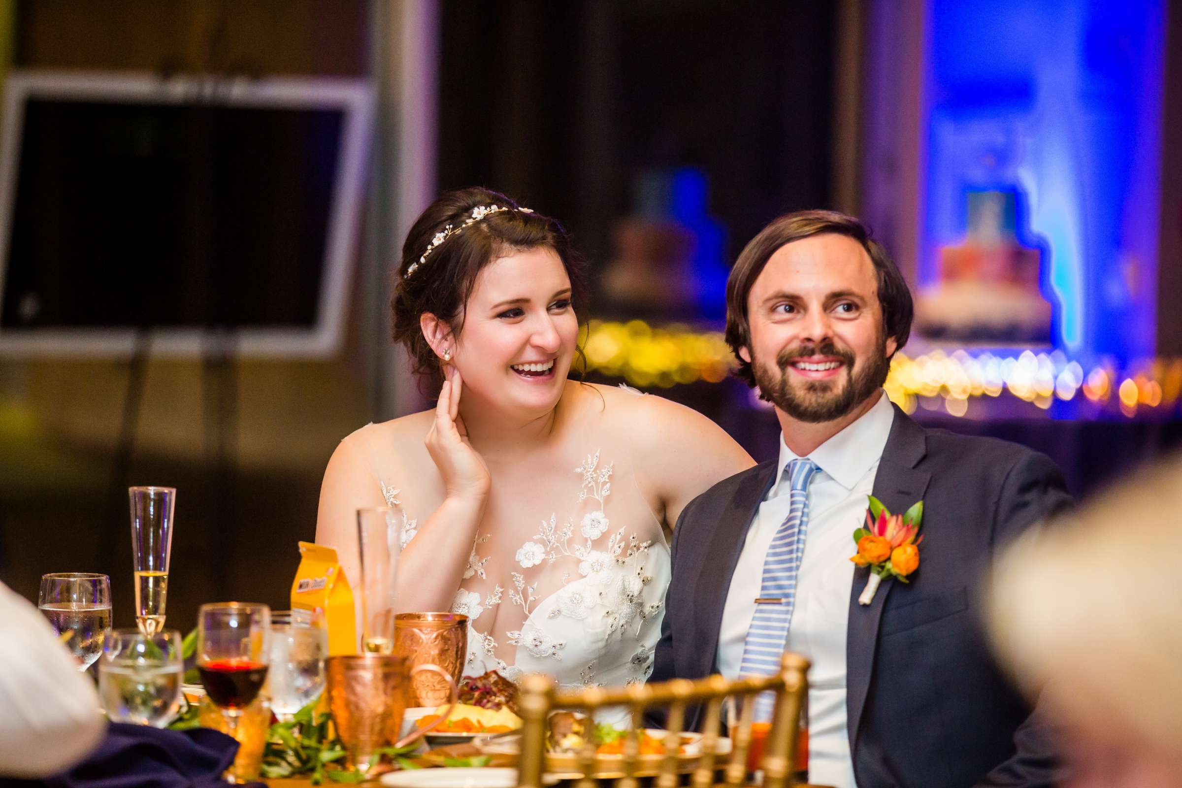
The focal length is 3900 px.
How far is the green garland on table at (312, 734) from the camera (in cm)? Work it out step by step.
Endpoints: (172, 722), (488, 760)
Real size ≈ 28.0 cm
Size in the image = √((488 - 172)² + (760 - 722)²) = 318 px
Distance = focal length · real size / size in the image = 3900 · 28.0 / 318 = 343.4 cm
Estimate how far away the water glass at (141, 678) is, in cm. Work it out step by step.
Endpoints: (136, 629), (136, 724)
Real size ≈ 8.1 cm
Size in the image = 724 - 629 = 95 px
Distance = focal length · real size / size in the image = 3900 · 8.1 / 95 = 332.5 cm
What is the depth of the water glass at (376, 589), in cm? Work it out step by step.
Endpoints: (378, 506), (378, 654)
Real size ≈ 13.0 cm
Size in the image = 654 - 506 = 148 px
Distance = focal length · real size / size in the image = 3900 · 13.0 / 148 = 342.6 cm
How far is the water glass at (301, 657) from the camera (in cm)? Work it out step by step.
Endpoints: (293, 609), (289, 719)
Real size ≈ 9.6 cm
Size in the image = √((293 - 289)² + (719 - 609)²) = 110 px
Distance = focal length · real size / size in the image = 3900 · 9.6 / 110 = 340.4 cm
